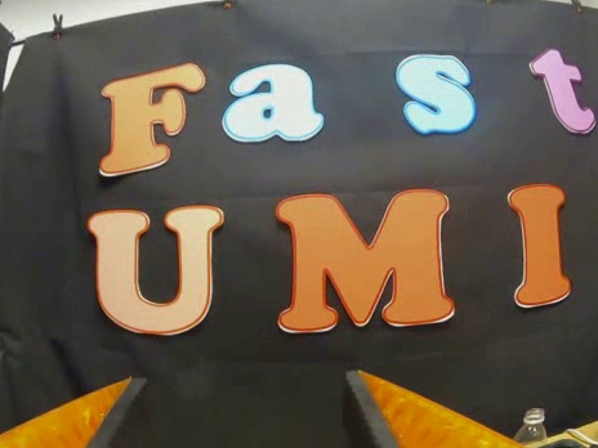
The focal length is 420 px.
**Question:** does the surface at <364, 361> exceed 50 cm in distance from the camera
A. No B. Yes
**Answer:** B

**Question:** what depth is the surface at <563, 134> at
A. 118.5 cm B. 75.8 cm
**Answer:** B

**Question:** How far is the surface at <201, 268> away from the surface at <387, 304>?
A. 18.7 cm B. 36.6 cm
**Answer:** B

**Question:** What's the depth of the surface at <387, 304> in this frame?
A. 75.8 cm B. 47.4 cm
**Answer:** A

